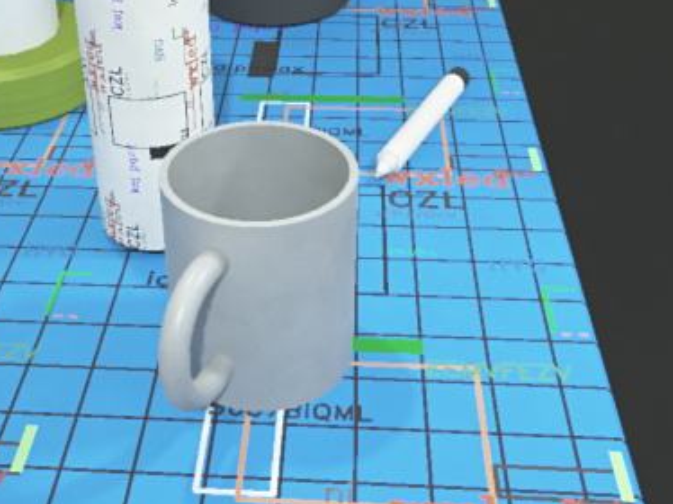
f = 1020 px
Could you figure out which of the marker located at (x=421, y=123) and point (x=558, y=143) is farther away?
Comparing the marker located at (x=421, y=123) with point (x=558, y=143), the object at greater depth is point (x=558, y=143).

Next: the mug located at (x=258, y=270) or the can located at (x=141, y=65), which is closer to the camera?
Of the mug located at (x=258, y=270) and the can located at (x=141, y=65), nearest the camera position is the mug.

what depth is point (x=148, y=200) at
A rough figure will do.
From where the picture was taken, point (x=148, y=200) is about 43 centimetres away.

what is distance of point (x=265, y=234) to the camera
A rough figure will do.
The range from the camera to point (x=265, y=234) is 33 centimetres.

Give me the range from the camera to point (x=173, y=310). A rough figure will do.
The z-distance from the camera to point (x=173, y=310) is 32 centimetres.

Which has the larger depth value, point (x=549, y=29) or point (x=274, y=290)?
Between point (x=274, y=290) and point (x=549, y=29), the one that lies farther from the camera is point (x=549, y=29).

Compute the depth of point (x=195, y=4) in camera coordinates. A rough figure will do.
In this image, the depth of point (x=195, y=4) is roughly 39 centimetres.

